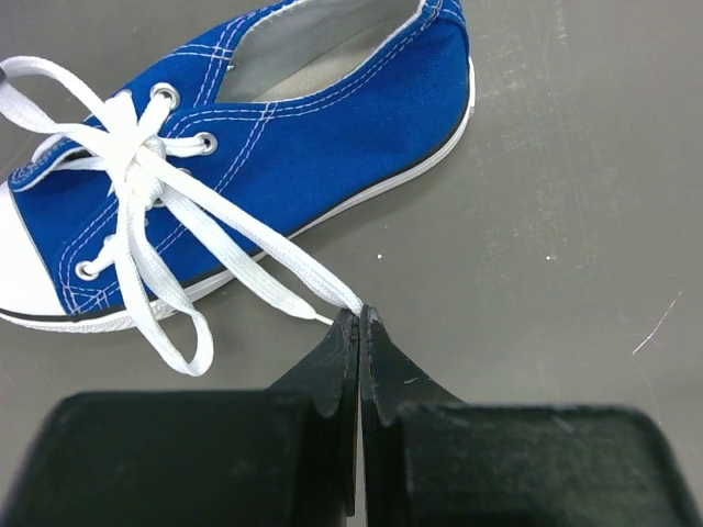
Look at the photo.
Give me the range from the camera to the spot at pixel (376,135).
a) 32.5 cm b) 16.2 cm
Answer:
b
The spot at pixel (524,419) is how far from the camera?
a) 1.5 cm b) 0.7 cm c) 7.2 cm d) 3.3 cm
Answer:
d
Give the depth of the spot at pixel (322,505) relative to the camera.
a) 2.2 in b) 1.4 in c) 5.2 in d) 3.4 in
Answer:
a
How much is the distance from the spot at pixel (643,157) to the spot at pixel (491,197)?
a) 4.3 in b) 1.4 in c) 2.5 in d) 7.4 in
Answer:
c
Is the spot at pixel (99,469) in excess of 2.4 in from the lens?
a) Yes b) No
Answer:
b
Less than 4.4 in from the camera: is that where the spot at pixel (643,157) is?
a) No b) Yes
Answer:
a
